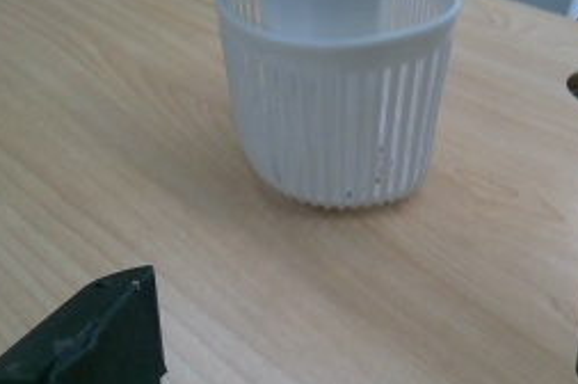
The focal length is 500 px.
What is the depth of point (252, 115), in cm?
21.9
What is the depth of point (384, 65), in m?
0.179
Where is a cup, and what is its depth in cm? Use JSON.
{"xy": [341, 122], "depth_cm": 20.0}
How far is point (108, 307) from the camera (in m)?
0.076
